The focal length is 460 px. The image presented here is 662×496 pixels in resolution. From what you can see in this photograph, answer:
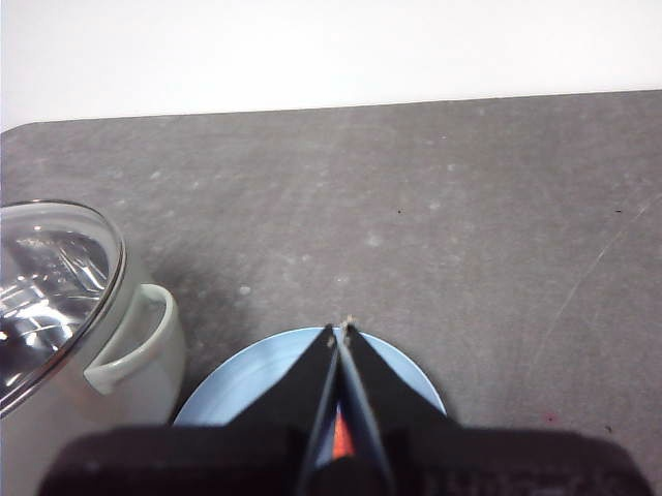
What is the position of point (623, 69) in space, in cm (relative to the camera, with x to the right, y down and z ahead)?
(39.3, -24.6, 64.8)

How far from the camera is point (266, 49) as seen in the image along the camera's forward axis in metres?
0.74

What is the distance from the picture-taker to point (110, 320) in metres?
0.29

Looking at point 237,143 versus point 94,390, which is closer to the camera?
point 94,390

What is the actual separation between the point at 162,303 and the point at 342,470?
262 millimetres

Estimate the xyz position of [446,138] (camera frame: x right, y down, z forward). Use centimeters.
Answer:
(14.6, -14.7, 63.8)

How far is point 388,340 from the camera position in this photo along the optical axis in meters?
0.40

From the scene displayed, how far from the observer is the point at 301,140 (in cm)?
69.9

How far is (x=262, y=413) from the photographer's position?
0.267 feet

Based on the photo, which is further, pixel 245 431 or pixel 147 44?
pixel 147 44

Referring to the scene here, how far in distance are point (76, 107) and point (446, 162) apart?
2.346ft

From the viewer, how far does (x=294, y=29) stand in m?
0.71

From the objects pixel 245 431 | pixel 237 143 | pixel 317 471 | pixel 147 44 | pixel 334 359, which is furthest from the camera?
pixel 147 44

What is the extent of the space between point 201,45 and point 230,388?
59.7 cm

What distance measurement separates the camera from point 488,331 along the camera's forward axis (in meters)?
0.39

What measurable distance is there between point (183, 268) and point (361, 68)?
0.42 meters

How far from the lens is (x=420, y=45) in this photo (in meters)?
0.69

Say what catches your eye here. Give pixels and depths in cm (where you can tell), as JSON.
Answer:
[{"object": "blue plate", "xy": [233, 388], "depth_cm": 37.3}, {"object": "pumpkin", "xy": [341, 439]}, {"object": "lid", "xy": [47, 280], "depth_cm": 40.8}]
